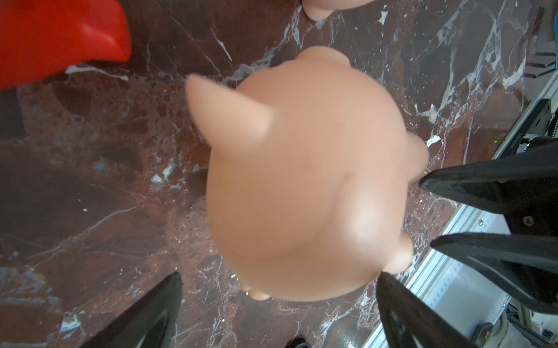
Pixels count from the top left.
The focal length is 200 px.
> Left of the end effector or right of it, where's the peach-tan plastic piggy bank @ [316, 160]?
right
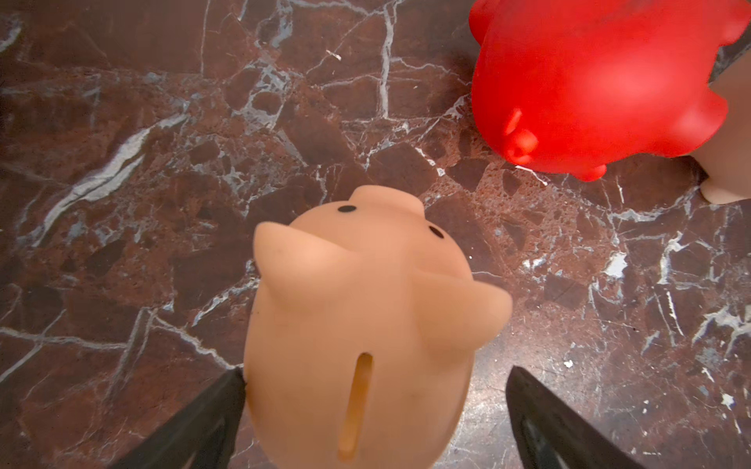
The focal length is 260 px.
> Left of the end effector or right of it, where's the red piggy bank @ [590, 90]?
right
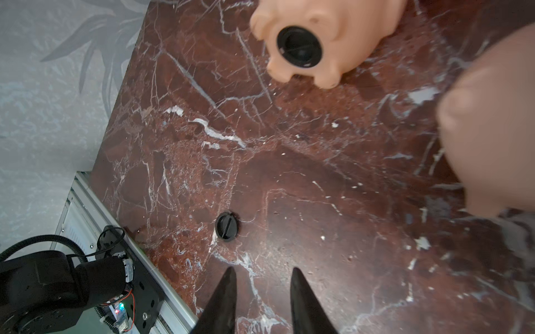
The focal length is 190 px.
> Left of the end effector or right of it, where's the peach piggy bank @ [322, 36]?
right
